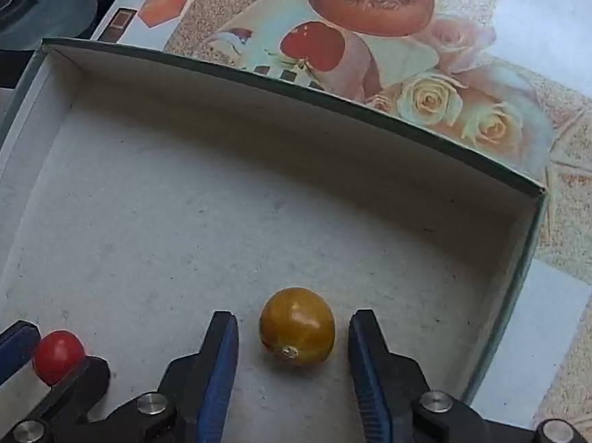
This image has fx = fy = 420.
Would the red tomato at 61,351 be cut away before the middle if you cropped the photo bit by bit from its right side?

no

Suppose the image is rotated so its right edge becomes the top edge. Would the red tomato at 61,351 be above or below the orange-yellow tomato at 295,318?

below

